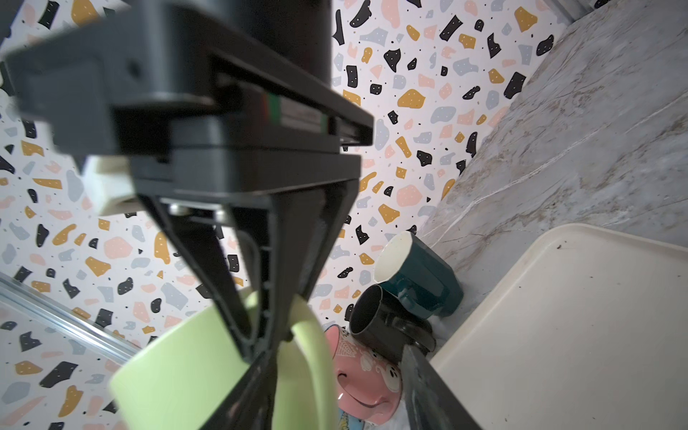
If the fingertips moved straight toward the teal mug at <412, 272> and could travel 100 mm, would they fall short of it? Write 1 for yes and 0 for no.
1
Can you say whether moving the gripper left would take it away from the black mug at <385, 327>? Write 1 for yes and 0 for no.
1
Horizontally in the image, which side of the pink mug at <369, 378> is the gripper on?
left
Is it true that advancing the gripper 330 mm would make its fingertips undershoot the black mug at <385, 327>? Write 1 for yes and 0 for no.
0
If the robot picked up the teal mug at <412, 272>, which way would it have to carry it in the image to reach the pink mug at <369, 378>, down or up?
down
